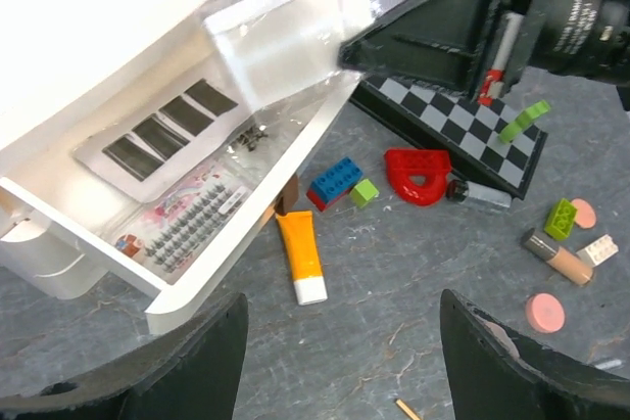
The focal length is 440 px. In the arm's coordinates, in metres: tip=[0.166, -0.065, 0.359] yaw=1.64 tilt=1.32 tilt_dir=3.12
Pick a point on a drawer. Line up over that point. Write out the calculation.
Drawer: pixel (50, 183)
Going straight down, the gripper lands at: (238, 398)
Error right in the picture ≈ -0.162 m
Error up in the picture ≈ 0.130 m
Picture right, in the arm's axes = (cos(yaw), sin(yaw)) = (cos(1.64), sin(1.64)) = (-0.069, 0.998)
Picture up, in the arm's axes = (-sin(yaw), cos(yaw)) = (-0.998, -0.069)
Move = error right × picture right + error up × picture up = -0.162 × (-0.069, 0.998) + 0.130 × (-0.998, -0.069) = (-0.119, -0.171) m
Target = tip + move = (0.166, -0.065) + (-0.119, -0.171) = (0.047, -0.236) m
Length of the move = √((-0.119)² + (-0.171)²) = 0.208 m
Already lined up (within 0.02 m)? 0.208 ≥ 0.02, so no
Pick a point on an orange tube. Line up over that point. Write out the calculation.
Orange tube: pixel (297, 222)
Going straight down, the gripper lands at: (238, 398)
Error right in the picture ≈ 0.050 m
Error up in the picture ≈ 0.204 m
Picture right, in the arm's axes = (cos(yaw), sin(yaw)) = (cos(1.64), sin(1.64)) = (-0.069, 0.998)
Picture up, in the arm's axes = (-sin(yaw), cos(yaw)) = (-0.998, -0.069)
Move = error right × picture right + error up × picture up = 0.050 × (-0.069, 0.998) + 0.204 × (-0.998, -0.069) = (-0.207, 0.036) m
Target = tip + move = (0.166, -0.065) + (-0.207, 0.036) = (-0.041, -0.029) m
Length of the move = √((-0.207)² + 0.036²) = 0.210 m
Already lined up (within 0.02 m)? 0.210 ≥ 0.02, so no
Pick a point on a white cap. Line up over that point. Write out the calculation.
White cap: pixel (309, 286)
Going straight down, the gripper lands at: (238, 398)
Error right in the picture ≈ 0.067 m
Error up in the picture ≈ 0.123 m
Picture right, in the arm's axes = (cos(yaw), sin(yaw)) = (cos(1.64), sin(1.64)) = (-0.069, 0.998)
Picture up, in the arm's axes = (-sin(yaw), cos(yaw)) = (-0.998, -0.069)
Move = error right × picture right + error up × picture up = 0.067 × (-0.069, 0.998) + 0.123 × (-0.998, -0.069) = (-0.127, 0.058) m
Target = tip + move = (0.166, -0.065) + (-0.127, 0.058) = (0.039, -0.007) m
Length of the move = √((-0.127)² + 0.058²) = 0.140 m
Already lined up (within 0.02 m)? 0.140 ≥ 0.02, so no
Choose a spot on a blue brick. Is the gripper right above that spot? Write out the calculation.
Blue brick: pixel (336, 181)
Going straight down, the gripper lands at: (238, 398)
Error right in the picture ≈ 0.092 m
Error up in the picture ≈ 0.255 m
Picture right, in the arm's axes = (cos(yaw), sin(yaw)) = (cos(1.64), sin(1.64)) = (-0.069, 0.998)
Picture up, in the arm's axes = (-sin(yaw), cos(yaw)) = (-0.998, -0.069)
Move = error right × picture right + error up × picture up = 0.092 × (-0.069, 0.998) + 0.255 × (-0.998, -0.069) = (-0.261, 0.074) m
Target = tip + move = (0.166, -0.065) + (-0.261, 0.074) = (-0.095, 0.009) m
Length of the move = √((-0.261)² + 0.074²) = 0.271 m
Lined up (within 0.02 m)? 0.271 ≥ 0.02, so no
